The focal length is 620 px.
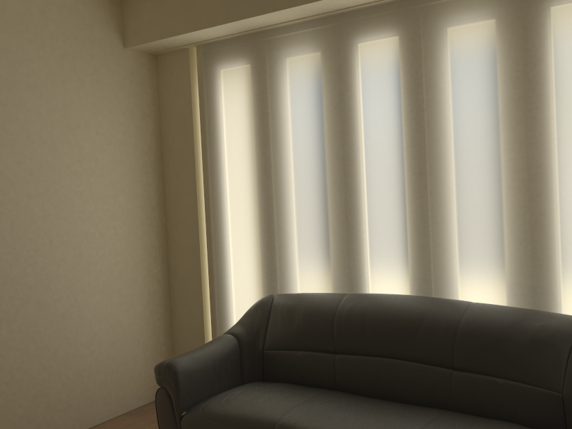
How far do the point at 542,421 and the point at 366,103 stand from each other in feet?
6.40

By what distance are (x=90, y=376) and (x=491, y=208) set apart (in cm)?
282

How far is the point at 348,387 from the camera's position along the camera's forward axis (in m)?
3.35

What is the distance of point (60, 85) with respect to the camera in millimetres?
4027

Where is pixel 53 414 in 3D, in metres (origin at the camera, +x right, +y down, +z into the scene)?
(-1.48, 1.27, 3.98)

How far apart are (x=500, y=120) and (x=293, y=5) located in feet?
4.46

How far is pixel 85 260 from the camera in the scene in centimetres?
417

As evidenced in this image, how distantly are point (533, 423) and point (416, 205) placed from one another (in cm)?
130

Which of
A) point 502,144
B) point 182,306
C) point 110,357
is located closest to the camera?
point 502,144

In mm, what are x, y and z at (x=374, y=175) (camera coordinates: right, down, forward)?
(530, -231, 3666)

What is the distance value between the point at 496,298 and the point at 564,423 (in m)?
0.75

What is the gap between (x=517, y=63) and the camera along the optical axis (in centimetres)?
314

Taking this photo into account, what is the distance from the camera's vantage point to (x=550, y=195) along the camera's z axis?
10.1ft

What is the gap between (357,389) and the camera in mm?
3315

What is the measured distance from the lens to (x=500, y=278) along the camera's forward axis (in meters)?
3.27

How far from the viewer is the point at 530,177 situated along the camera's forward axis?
314 cm

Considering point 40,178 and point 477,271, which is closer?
point 477,271

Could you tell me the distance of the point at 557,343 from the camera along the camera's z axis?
110 inches

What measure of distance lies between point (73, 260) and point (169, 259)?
0.83 meters

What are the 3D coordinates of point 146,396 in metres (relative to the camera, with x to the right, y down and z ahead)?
(-1.03, 1.34, 4.60)

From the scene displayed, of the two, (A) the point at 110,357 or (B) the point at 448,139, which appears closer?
(B) the point at 448,139

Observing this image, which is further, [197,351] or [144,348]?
[144,348]

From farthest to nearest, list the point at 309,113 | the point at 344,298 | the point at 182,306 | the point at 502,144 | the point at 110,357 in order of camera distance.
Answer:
the point at 182,306, the point at 110,357, the point at 309,113, the point at 344,298, the point at 502,144
